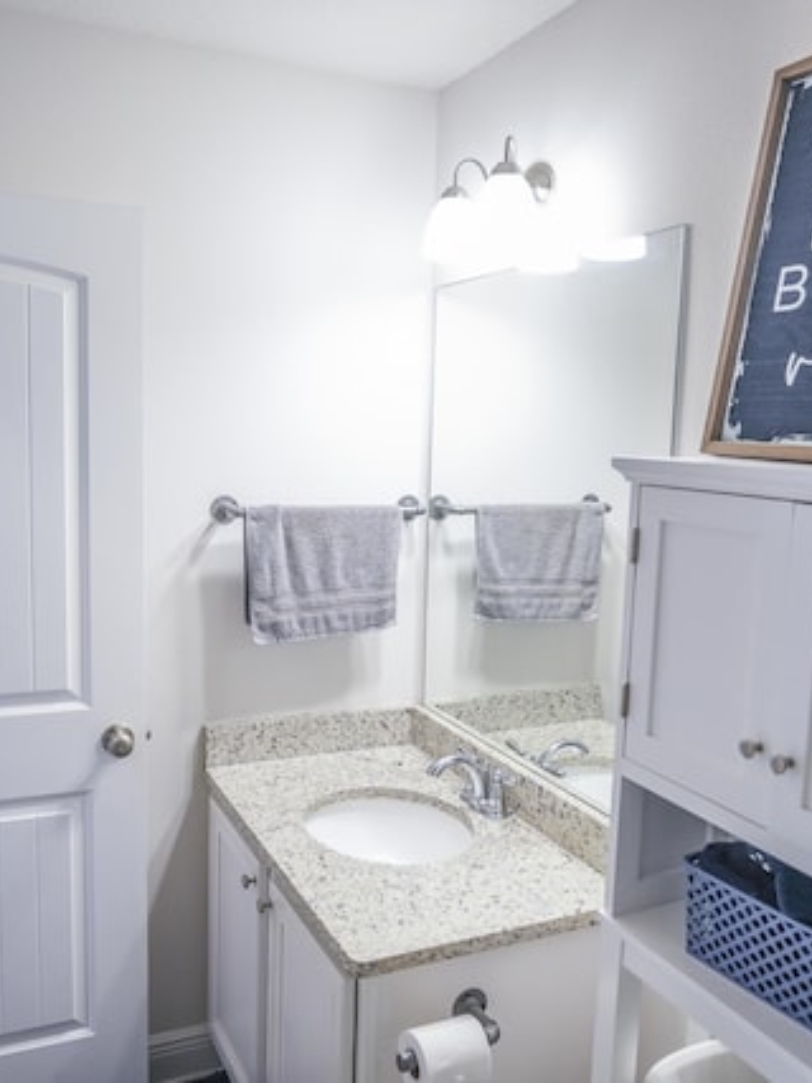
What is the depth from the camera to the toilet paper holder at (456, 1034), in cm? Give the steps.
Edge pixels: (399, 1036), (500, 1036)
Actual span across the view: about 15.7 cm
Span in pixels = 500 - 399 = 101 px
Focal length: about 960 px
Distance from the camera = focal length * actual span / span in pixels = 960 * 15.7 / 101 = 149.2 cm
